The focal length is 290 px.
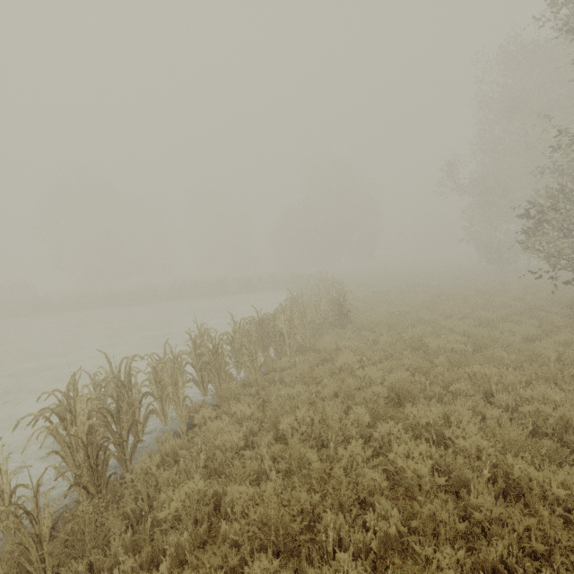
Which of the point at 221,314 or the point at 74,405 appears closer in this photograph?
the point at 74,405

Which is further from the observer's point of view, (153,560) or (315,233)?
(315,233)

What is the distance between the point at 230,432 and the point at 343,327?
744cm

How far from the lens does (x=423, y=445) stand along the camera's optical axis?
4.28 meters

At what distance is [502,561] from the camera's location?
3.03 meters

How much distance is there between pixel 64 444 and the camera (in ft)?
14.4

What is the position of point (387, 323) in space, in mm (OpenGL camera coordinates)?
(4067, -1477, -11672)

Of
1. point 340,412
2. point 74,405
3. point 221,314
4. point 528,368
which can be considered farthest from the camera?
point 221,314

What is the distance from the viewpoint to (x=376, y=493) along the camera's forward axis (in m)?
4.04

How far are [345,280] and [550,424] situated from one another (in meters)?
26.5

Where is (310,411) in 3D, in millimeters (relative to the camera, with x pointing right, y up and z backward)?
(465, -2431, -5617)

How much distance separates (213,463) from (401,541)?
10.5 ft

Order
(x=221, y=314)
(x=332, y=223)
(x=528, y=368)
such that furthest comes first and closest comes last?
(x=332, y=223)
(x=221, y=314)
(x=528, y=368)

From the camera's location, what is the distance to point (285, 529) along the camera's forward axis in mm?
3465

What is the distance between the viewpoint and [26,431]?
24.1ft

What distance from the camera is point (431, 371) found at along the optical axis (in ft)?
24.2

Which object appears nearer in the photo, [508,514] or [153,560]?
[508,514]

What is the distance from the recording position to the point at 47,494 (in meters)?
3.30

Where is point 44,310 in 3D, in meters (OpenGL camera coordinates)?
(-21.30, -2.09, -25.20)

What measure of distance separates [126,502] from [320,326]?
8677 millimetres

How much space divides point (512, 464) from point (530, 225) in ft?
89.5
